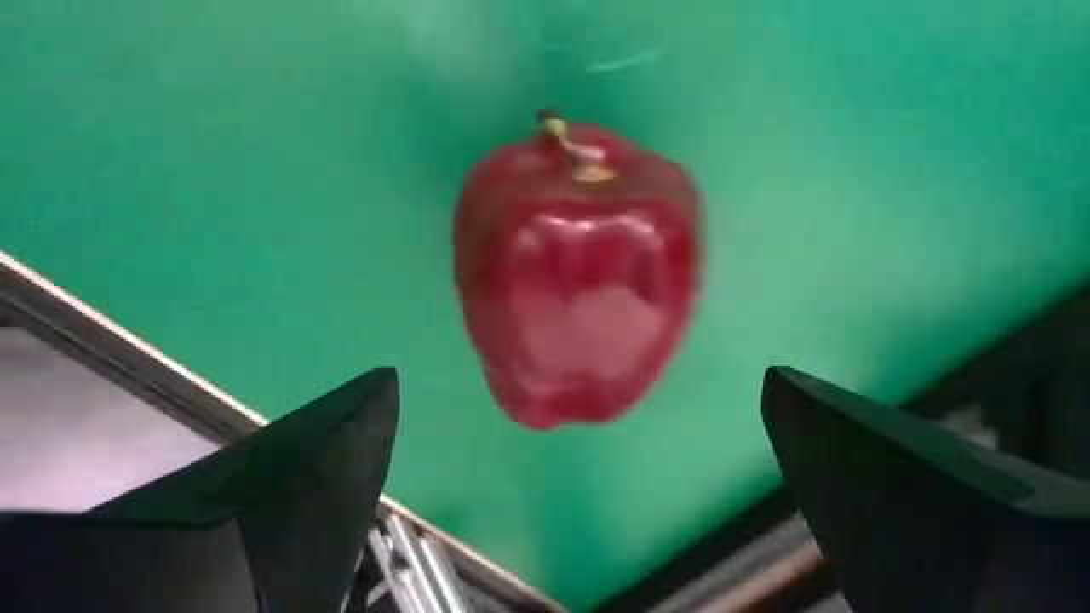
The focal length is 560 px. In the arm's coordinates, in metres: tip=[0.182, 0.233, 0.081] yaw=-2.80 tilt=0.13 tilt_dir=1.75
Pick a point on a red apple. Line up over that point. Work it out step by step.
Red apple: pixel (579, 271)
Spot straight below the gripper: (587, 317)
Error right in the picture ≈ -0.002 m
Error up in the picture ≈ 0.012 m
Picture right, in the arm's axes = (cos(yaw), sin(yaw)) = (cos(-2.80), sin(-2.80)) = (-0.942, -0.335)
Picture up, in the arm's axes = (-sin(yaw), cos(yaw)) = (0.335, -0.942)
Move = error right · picture right + error up · picture up = -0.002 · (-0.942, -0.335) + 0.012 · (0.335, -0.942) = (0.006, -0.011) m
Target = tip + move = (0.182, 0.233) + (0.006, -0.011) = (0.188, 0.222) m
Length of the move = √(0.006² + (-0.011)²) = 0.013 m
Lined up to begin with (within 0.02 m)? 0.013 < 0.02, so yes
